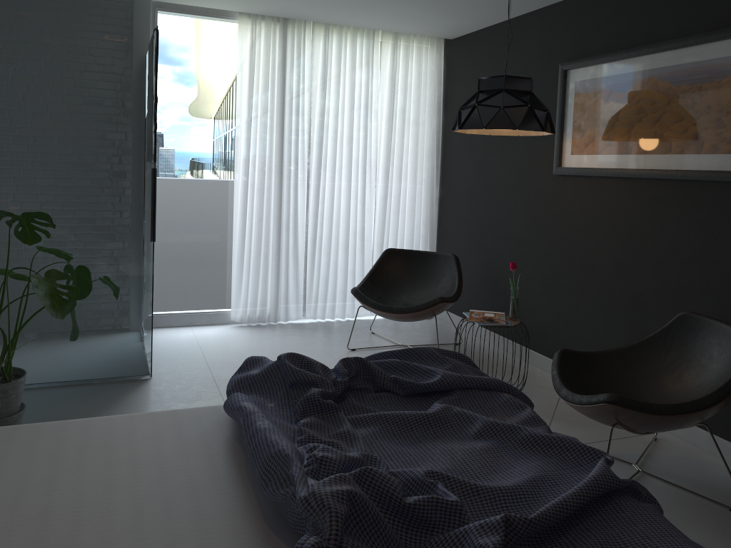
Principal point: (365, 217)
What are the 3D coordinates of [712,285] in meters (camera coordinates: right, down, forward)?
(1.70, 0.33, 3.09)

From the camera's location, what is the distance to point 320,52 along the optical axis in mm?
5213

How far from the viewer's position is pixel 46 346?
3.60 metres

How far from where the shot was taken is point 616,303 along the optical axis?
368 cm

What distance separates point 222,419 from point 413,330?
3196 millimetres

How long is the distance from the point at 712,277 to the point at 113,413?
3103 mm

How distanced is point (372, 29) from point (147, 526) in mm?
4503

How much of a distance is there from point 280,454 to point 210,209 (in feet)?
12.5

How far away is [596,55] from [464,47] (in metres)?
1.64

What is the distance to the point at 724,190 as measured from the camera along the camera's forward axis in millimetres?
3035

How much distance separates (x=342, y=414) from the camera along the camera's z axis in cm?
197

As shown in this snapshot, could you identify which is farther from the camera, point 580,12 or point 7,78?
point 580,12

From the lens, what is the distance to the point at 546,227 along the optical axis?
14.1 ft

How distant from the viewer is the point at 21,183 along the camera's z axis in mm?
3477

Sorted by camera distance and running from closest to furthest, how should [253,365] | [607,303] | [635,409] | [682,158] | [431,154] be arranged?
[253,365], [635,409], [682,158], [607,303], [431,154]

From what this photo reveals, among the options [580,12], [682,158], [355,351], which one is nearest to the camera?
[682,158]

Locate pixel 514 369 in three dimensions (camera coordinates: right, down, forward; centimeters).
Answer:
(101, 103, 430)

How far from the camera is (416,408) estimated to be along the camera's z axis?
210 centimetres

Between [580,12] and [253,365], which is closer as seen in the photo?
[253,365]

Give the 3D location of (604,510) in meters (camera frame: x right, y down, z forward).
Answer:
(0.58, 0.71, 1.53)

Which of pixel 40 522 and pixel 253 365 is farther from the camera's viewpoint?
pixel 253 365

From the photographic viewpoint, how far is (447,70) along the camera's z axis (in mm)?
5585

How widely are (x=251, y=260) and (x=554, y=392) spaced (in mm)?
2566
